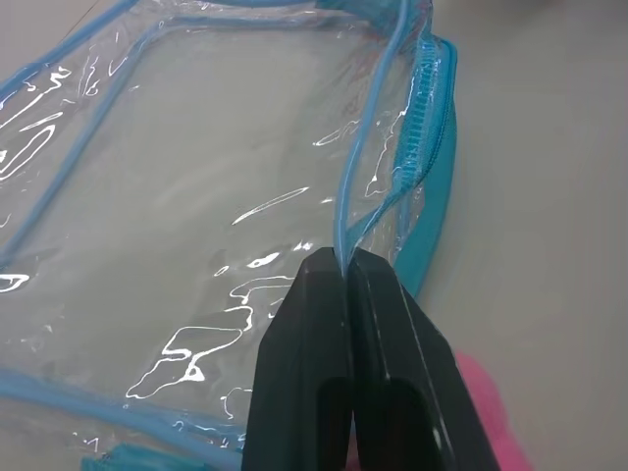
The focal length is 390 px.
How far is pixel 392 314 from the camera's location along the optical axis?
2.56 inches

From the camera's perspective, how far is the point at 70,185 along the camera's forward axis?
0.181m

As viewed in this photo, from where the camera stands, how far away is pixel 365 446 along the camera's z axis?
0.201ft
